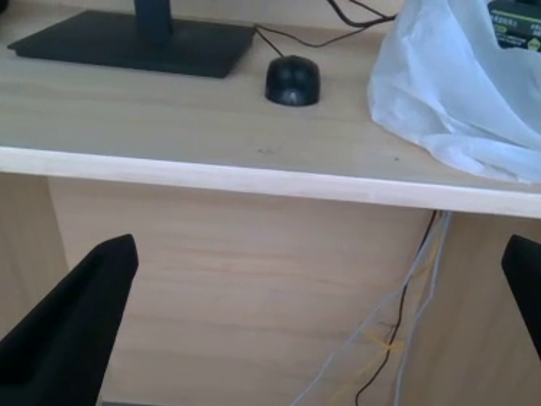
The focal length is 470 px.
1. Relative to the camera, where is the mouse? Axes are x right, y down, z forward; units are cm.
(0.5, -16.4, 40.3)
